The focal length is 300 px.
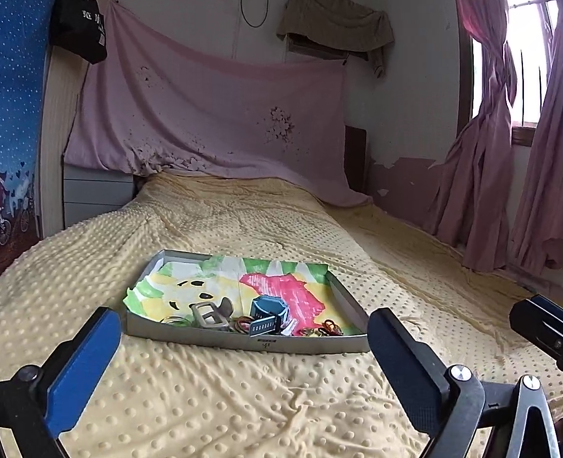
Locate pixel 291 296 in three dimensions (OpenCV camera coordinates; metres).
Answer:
(0.019, 0.124, 0.545)

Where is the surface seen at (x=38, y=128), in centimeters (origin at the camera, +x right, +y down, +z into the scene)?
(-99.1, -42.6, 87.5)

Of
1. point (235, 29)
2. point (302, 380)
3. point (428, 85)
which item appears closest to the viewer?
point (302, 380)

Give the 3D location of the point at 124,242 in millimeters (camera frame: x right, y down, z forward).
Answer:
(-337, 30, 580)

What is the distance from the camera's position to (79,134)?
1.263 metres

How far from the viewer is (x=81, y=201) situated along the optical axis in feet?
4.326

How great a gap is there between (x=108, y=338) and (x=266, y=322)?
28.3 cm

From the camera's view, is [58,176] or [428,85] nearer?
[58,176]

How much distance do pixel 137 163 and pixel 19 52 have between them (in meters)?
0.834

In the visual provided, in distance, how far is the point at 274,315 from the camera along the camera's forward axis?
376 mm

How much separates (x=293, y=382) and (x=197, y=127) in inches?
62.91

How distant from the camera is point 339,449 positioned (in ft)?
0.753

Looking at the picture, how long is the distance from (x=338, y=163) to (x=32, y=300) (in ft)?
6.255

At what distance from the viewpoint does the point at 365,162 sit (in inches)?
81.37

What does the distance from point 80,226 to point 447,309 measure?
0.972m

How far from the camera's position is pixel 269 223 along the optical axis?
102.5 cm

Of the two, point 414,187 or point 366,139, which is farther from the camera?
point 366,139

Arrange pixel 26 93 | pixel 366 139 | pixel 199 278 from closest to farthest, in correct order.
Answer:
pixel 199 278, pixel 26 93, pixel 366 139

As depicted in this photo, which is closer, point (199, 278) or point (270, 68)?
point (199, 278)

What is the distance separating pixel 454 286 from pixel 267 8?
2.004m

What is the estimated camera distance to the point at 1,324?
231mm

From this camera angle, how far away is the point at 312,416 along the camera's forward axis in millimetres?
275

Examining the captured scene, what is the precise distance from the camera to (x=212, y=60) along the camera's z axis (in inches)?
66.10
